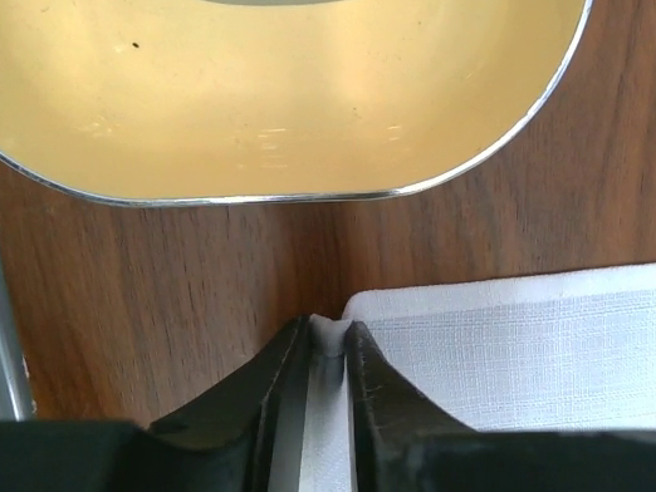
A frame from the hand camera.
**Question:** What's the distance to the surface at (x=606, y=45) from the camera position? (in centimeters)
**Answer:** around 13.3 cm

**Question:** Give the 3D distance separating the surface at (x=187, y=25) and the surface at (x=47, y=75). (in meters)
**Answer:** around 0.037 m

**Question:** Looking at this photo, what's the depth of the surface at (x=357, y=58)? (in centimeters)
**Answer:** around 13.2 cm

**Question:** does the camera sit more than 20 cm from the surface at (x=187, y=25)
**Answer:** no

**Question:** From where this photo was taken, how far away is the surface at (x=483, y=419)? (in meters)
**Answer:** around 0.155 m

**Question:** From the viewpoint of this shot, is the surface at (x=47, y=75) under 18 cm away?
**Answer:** yes

